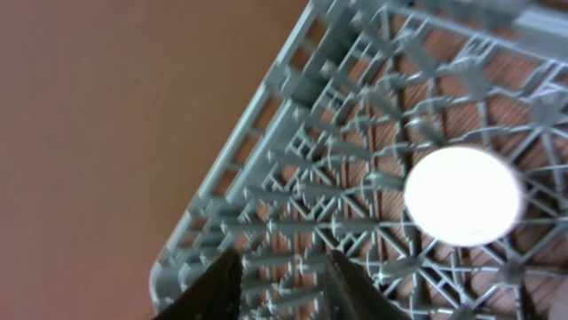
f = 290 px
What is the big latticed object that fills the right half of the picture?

It looks like a grey-green plastic rack or basket with an open grid.

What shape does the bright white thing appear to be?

Roundish, like an oval

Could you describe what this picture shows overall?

A grey-green plastic rack or basket with an open lattice sits tilted on a brown surface, with a bright white object on the right side of it. Dark, blurry shapes that look like gripper fingertips poke in at the bottom edge.

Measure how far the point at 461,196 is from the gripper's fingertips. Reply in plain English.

It measures 13.4 cm.

